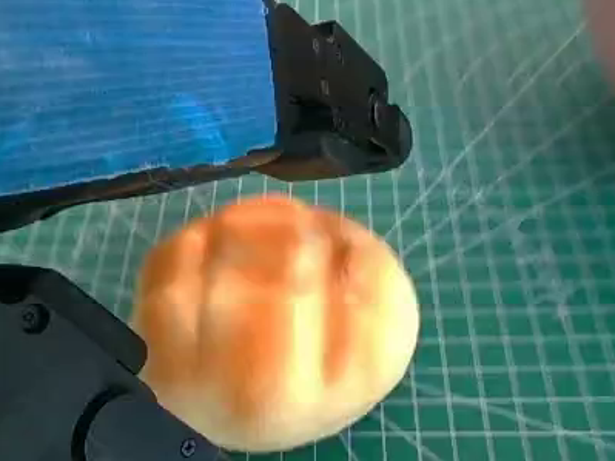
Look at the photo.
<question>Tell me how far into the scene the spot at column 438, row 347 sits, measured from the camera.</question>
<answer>approximately 18.4 cm</answer>
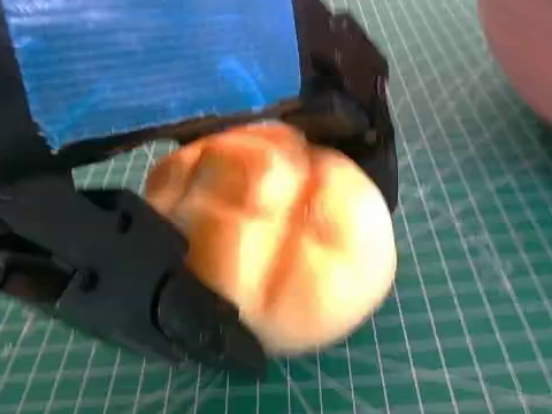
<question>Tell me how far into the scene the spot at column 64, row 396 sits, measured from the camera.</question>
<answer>approximately 14.9 cm</answer>
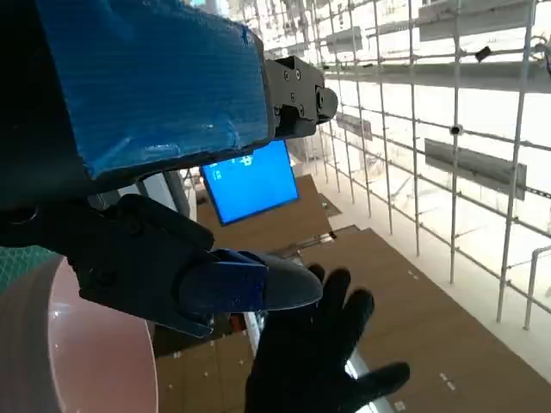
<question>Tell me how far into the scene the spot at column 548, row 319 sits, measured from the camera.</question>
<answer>approximately 266.3 cm</answer>
